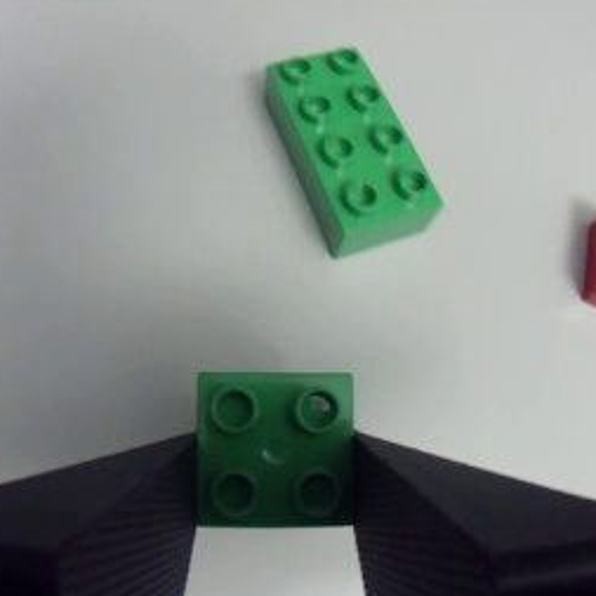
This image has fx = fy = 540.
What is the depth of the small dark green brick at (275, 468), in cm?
11.3
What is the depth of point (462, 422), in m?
0.146
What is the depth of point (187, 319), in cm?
15.0
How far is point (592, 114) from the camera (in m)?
0.186
